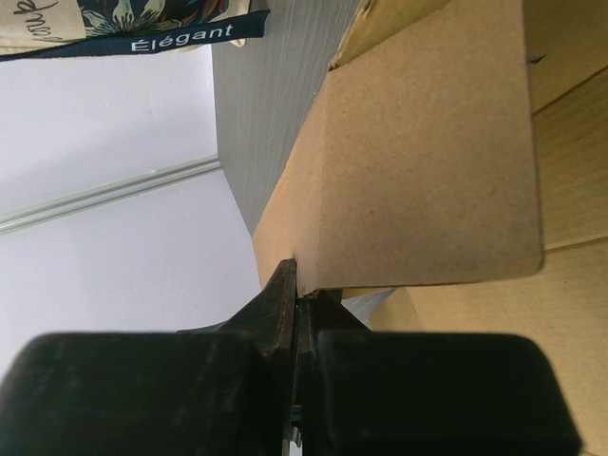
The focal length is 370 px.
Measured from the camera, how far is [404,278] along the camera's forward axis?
0.07 m

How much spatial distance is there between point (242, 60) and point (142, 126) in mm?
333

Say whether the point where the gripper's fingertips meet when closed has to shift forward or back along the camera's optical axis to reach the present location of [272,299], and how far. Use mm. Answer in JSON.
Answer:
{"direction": "back", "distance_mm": 46}

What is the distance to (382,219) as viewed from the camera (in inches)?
3.17

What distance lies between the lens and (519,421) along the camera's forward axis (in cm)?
3.0

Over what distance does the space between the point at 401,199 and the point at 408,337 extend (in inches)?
1.86

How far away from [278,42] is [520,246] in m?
0.31

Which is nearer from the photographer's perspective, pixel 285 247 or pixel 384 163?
pixel 384 163

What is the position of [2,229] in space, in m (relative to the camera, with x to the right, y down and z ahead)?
(-0.609, 0.004, 0.740)

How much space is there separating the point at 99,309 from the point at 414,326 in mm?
689

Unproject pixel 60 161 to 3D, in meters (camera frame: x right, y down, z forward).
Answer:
(-0.443, -0.120, 0.666)

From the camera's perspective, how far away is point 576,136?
0.12 metres

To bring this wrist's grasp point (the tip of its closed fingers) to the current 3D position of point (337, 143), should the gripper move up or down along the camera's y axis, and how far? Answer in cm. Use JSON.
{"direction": "up", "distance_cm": 3.8}

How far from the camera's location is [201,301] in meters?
0.77

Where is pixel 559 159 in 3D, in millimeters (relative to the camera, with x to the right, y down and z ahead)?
(90, -24, 131)

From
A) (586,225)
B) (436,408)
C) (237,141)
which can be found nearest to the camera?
(436,408)

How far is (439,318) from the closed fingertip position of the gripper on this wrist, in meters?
0.11

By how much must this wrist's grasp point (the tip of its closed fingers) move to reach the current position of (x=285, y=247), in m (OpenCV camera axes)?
(-0.005, -0.010, 0.000)

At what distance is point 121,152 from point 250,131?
350 mm

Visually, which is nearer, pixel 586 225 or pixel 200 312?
pixel 586 225

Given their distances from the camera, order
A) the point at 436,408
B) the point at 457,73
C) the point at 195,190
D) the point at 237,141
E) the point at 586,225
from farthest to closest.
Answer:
the point at 195,190, the point at 237,141, the point at 586,225, the point at 457,73, the point at 436,408

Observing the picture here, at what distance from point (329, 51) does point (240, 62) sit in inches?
8.71

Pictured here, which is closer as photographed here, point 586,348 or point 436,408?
point 436,408

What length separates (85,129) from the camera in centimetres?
62.3

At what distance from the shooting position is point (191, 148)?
2.584 ft

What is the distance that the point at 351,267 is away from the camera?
8.5cm

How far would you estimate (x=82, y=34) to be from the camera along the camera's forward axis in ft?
0.81
